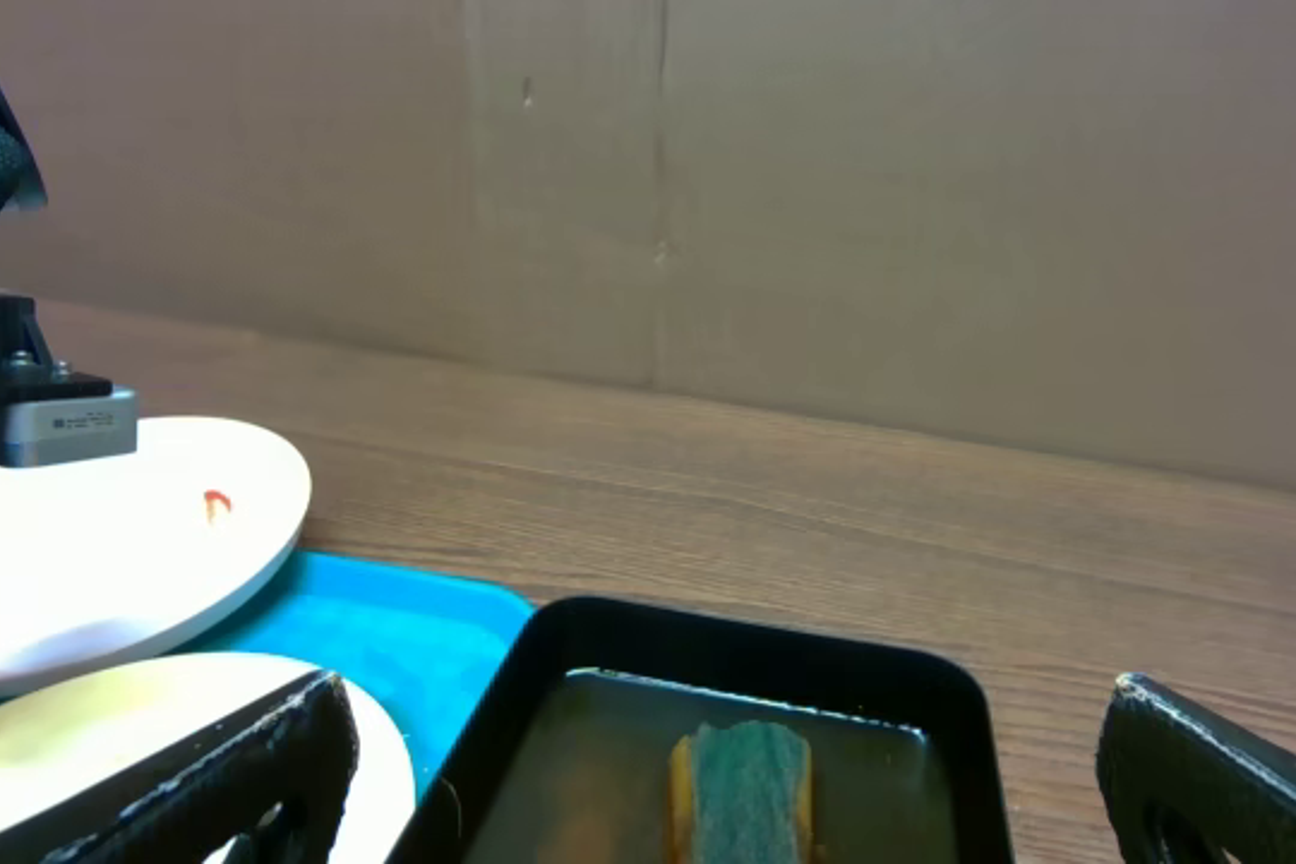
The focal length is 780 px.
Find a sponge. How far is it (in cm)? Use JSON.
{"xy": [742, 793], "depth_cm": 26.3}
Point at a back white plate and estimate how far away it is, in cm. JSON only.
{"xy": [128, 541], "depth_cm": 39.8}
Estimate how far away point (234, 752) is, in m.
0.073
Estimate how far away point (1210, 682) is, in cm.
37.7
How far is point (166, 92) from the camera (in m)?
0.635
